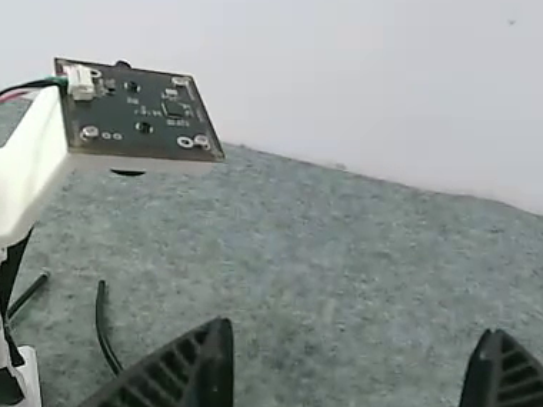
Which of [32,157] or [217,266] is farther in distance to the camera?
[217,266]

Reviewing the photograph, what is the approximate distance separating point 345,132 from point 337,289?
151 millimetres

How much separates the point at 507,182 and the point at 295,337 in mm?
233

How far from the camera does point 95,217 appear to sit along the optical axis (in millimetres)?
395

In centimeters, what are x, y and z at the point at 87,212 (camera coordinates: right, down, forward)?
(-11.3, 0.5, 39.8)

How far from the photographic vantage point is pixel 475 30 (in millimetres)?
424

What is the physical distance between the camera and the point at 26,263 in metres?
0.351

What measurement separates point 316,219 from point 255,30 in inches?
5.52

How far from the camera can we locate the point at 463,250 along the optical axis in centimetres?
42.2

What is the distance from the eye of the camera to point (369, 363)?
12.80 inches

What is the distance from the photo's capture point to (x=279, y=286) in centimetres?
36.6

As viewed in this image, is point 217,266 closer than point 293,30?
Yes

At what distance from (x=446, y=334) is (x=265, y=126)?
0.711 ft

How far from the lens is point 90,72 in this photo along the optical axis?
0.576 feet

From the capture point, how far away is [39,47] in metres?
0.493

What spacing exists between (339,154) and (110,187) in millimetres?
173

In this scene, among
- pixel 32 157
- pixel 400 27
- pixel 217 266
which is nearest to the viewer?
pixel 32 157

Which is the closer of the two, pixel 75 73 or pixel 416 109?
pixel 75 73

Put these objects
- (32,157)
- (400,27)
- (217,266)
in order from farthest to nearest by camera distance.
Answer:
(400,27)
(217,266)
(32,157)

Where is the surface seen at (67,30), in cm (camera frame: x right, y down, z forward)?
(-15.0, -12.8, 48.1)

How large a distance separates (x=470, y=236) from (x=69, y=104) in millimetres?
334

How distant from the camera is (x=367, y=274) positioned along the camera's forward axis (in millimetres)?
387

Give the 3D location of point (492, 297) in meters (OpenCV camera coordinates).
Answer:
(0.133, 0.057, 0.386)
